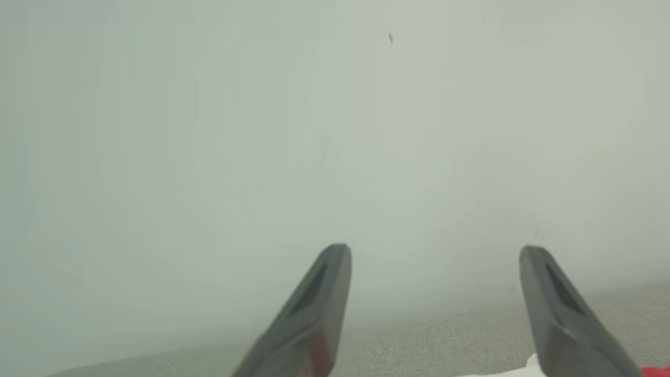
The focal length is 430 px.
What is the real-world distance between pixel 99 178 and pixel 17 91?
0.108m

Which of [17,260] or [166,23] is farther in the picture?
[17,260]

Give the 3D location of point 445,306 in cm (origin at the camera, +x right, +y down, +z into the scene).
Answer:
(14.8, 15.9, 54.2)

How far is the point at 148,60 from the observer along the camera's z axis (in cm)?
47.7

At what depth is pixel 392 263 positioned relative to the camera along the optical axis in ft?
1.732

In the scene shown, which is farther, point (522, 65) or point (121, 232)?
point (121, 232)

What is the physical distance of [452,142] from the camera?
1.609ft

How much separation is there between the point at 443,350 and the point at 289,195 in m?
0.259

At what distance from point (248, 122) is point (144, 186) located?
5.33 inches

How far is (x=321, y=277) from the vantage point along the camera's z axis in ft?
0.314

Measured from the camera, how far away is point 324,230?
20.38 inches

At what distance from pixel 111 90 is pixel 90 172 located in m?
0.092

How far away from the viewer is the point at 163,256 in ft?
1.733

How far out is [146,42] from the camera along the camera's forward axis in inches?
18.63

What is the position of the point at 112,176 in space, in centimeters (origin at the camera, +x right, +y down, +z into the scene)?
(-23.5, -1.0, 50.6)

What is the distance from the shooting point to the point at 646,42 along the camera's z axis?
0.459 m

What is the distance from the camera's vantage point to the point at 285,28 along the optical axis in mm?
467

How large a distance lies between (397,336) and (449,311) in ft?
0.684

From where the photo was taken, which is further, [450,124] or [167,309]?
[167,309]

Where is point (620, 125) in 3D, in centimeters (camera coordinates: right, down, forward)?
(35.6, -8.4, 48.2)

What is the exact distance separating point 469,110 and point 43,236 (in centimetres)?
50.1
